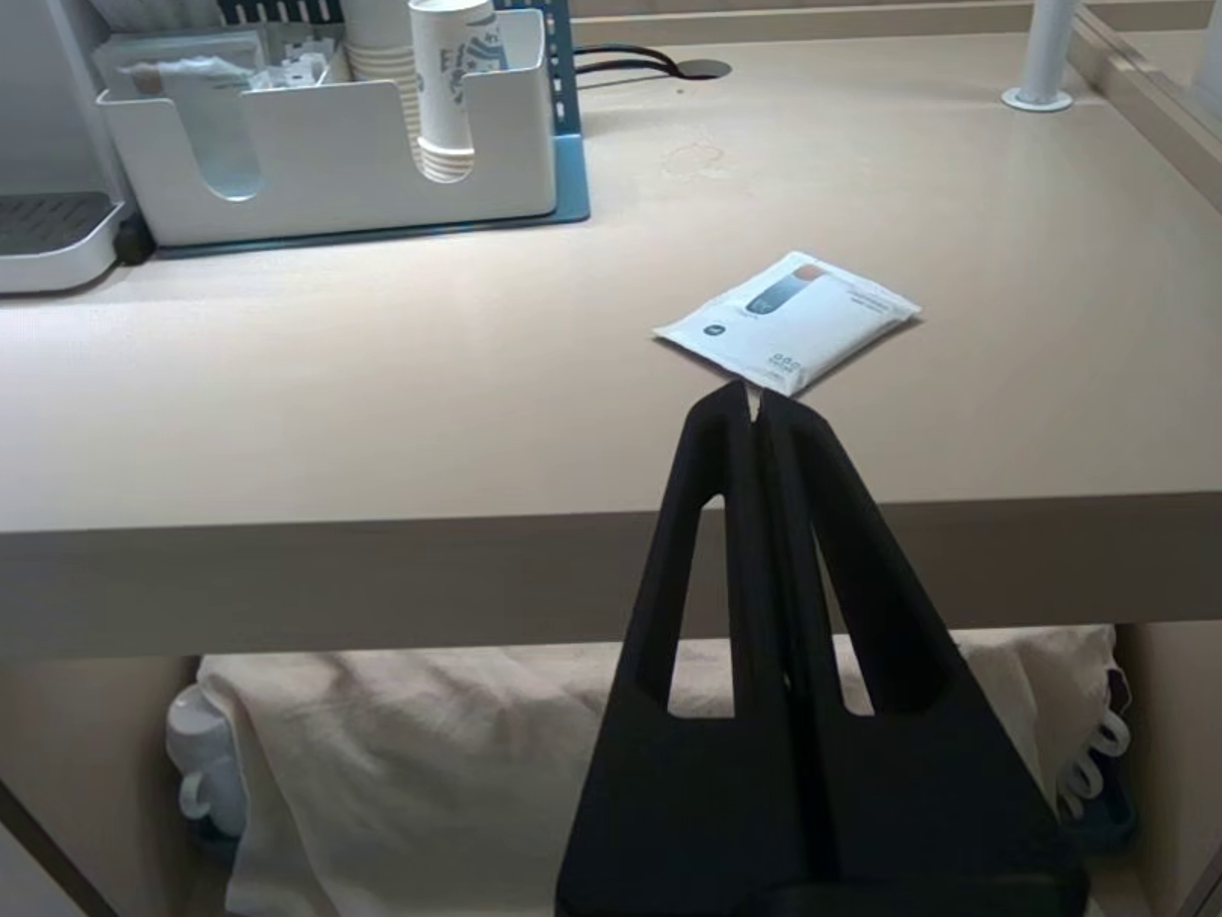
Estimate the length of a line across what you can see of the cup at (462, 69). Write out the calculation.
Real span ≈ 5.6 cm
Edges: (417, 74), (504, 65)
Apparent span = √((504 − 417)² + (74 − 65)²) = 87 px
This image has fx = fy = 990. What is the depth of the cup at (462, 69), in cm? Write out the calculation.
Distance = focal length × real span / apparent span = 990 × 5.6 / 87 = 63.7 cm
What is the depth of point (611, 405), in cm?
51.8
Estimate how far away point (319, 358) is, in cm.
56.5
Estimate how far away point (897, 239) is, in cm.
64.9
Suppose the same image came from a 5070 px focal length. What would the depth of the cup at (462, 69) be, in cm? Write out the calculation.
Distance = focal length × real span / apparent span = 5070 × 5.6 / 87 = 326.3 cm
